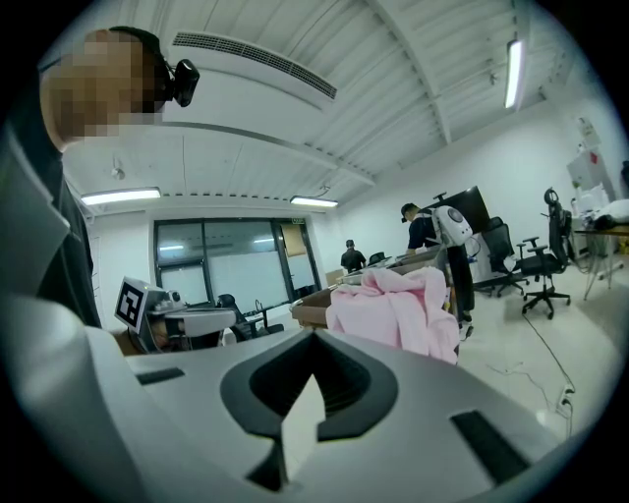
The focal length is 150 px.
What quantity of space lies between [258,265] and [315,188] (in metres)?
2.244

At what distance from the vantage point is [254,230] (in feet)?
11.283

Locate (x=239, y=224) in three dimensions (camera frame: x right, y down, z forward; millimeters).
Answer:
(-1714, -612, 3257)

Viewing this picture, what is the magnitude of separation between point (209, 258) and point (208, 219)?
2.912 feet

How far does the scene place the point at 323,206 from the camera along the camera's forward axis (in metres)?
4.049

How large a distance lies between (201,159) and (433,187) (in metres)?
4.111

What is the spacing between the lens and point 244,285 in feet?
9.740

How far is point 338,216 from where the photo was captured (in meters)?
4.346

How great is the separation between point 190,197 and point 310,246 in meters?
3.074

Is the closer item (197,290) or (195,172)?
(195,172)

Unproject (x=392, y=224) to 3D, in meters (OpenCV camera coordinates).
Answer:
(1.886, -0.611, 3.206)

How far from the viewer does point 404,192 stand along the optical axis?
2.883m

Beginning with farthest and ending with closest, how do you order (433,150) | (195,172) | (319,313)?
(433,150)
(195,172)
(319,313)

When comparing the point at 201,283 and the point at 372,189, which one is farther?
the point at 372,189

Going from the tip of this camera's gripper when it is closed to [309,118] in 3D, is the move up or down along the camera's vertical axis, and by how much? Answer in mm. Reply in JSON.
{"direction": "up", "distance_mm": 1426}

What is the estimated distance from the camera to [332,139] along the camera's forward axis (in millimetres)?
1974

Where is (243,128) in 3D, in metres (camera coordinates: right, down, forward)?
(-0.691, -1.228, 1.158)

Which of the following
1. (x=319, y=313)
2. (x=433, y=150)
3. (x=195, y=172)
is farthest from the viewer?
(x=433, y=150)

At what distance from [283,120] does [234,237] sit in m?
2.616

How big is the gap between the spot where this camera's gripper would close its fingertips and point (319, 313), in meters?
0.298

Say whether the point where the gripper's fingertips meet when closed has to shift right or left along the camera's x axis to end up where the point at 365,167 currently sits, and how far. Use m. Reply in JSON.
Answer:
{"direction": "right", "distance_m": 1.153}

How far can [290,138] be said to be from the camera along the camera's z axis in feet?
4.775

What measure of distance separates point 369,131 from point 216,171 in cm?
247.9

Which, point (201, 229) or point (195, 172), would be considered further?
point (201, 229)

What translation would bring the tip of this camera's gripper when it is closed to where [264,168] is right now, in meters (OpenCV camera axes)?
(-0.794, -1.443, 2.157)

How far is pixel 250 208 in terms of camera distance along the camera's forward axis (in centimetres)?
313.6

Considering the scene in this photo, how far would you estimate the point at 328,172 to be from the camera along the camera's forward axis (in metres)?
2.816
